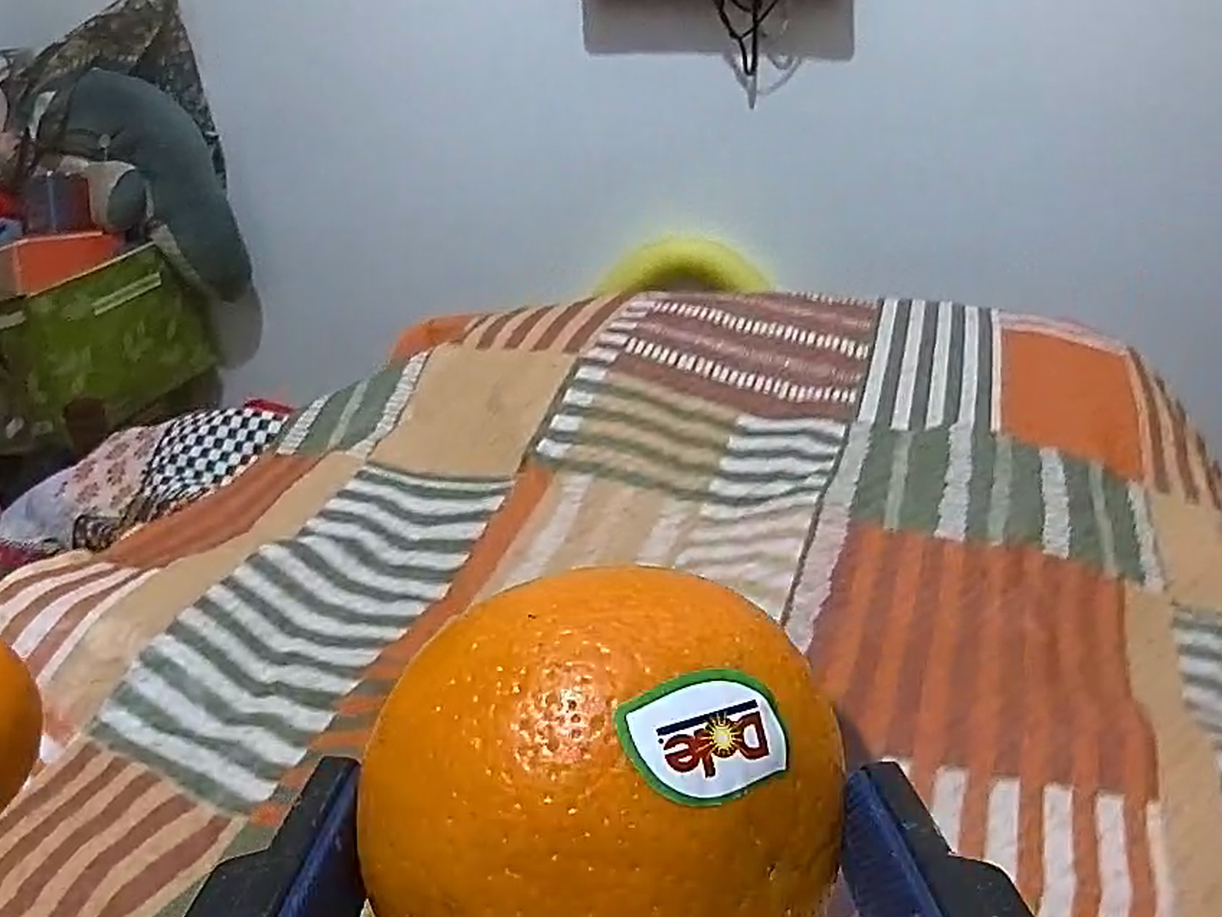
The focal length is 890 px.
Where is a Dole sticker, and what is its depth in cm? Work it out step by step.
Position in the image: (704, 734)
Opposite edges: (676, 678), (733, 795)
Size in the image = √((733 - 676)² + (795 - 678)²) = 130 px
Physical size ≈ 1.5 cm
Depth = focal length · physical size / size in the image = 890 · 1.5 / 130 = 10.3 cm
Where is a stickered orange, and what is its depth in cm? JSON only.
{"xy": [600, 799], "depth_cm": 9.2}
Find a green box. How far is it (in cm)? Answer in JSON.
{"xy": [121, 337], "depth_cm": 143.0}
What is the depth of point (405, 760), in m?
0.10
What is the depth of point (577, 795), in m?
0.09
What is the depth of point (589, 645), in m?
0.10
